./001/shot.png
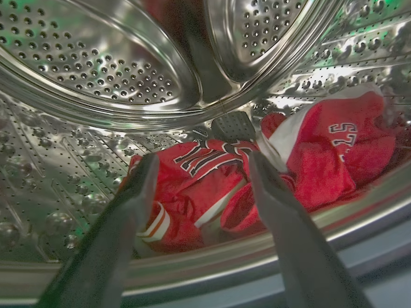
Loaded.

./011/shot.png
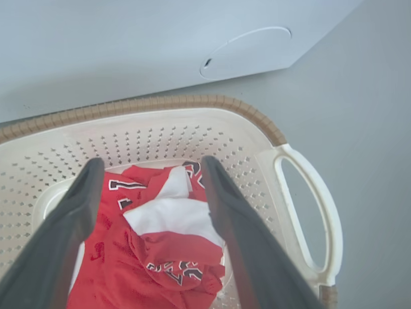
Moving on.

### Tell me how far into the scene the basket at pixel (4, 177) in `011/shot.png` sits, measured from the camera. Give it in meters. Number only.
0.222

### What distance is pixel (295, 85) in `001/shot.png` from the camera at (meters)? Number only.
0.385

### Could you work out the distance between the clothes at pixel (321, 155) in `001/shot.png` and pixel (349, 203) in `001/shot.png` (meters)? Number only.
0.046

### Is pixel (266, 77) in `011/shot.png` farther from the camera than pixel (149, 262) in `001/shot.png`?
yes

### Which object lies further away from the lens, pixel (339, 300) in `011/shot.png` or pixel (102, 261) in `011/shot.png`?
pixel (339, 300) in `011/shot.png`

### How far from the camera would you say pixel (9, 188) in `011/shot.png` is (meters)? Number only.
0.239

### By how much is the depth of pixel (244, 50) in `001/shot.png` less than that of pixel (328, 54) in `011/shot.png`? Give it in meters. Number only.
0.124

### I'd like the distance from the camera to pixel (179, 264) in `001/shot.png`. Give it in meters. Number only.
0.184

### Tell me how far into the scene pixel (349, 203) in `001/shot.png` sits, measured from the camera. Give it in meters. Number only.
0.181

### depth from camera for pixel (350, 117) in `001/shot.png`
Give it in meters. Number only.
0.215

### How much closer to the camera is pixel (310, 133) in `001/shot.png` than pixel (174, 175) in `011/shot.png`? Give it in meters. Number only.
0.044

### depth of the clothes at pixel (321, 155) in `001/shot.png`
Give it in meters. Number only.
0.205

